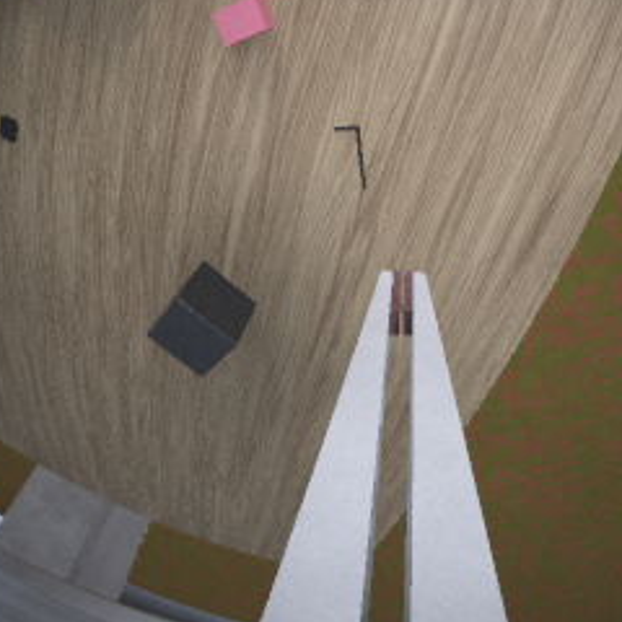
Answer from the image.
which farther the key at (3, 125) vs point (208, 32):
The key at (3, 125)
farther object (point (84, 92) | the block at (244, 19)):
Point (84, 92)
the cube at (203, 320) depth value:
39 centimetres
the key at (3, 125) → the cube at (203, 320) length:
28 centimetres
